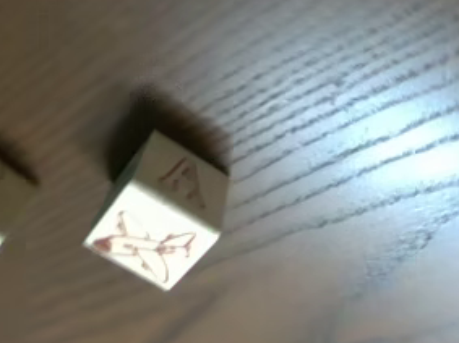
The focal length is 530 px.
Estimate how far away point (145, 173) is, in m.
0.146
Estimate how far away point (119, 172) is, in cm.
17.6
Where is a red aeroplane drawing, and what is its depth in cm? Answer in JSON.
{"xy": [130, 245], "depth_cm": 15.2}
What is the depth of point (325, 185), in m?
0.169
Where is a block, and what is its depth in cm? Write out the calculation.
Location: (159, 220)
Endpoints: (133, 271), (197, 157)
Apparent size = √((197 − 133)² + (271 − 157)²) = 131 px
True size ≈ 3.9 cm
Distance = focal length × true size ÷ apparent size = 530 × 3.9 ÷ 131 = 15.8 cm
